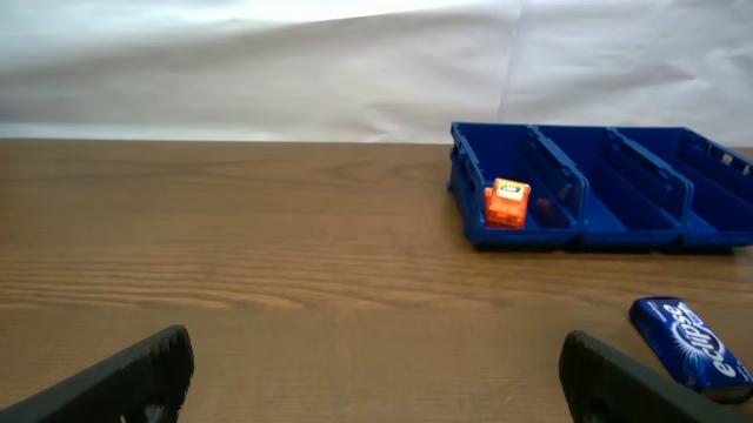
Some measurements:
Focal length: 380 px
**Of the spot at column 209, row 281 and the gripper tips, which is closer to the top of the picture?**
the spot at column 209, row 281

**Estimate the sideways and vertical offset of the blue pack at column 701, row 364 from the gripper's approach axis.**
right by 8.6 in / down by 5.2 in

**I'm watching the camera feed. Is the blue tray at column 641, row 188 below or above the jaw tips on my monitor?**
above

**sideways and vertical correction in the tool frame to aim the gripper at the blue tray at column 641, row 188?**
right by 10.7 in / down by 3.3 in

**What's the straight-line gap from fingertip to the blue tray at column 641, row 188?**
16.9 in

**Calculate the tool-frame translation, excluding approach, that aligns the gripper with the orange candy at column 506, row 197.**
right by 4.8 in / down by 3.4 in

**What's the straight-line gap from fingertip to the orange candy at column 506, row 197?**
13.0 in

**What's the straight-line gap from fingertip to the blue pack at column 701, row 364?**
11.2 in

